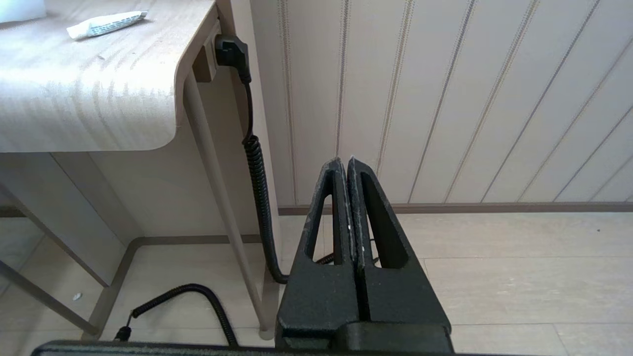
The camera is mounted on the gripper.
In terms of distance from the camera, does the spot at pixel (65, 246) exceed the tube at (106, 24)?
Yes.
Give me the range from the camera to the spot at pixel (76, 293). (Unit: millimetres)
Close to 1038 millimetres.
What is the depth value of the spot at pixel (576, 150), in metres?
Maybe 0.906 metres.
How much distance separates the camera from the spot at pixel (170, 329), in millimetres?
952 millimetres.
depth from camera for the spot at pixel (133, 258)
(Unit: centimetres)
Maybe 110.2 centimetres.
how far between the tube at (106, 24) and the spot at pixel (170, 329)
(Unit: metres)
They're about 0.924 metres apart.
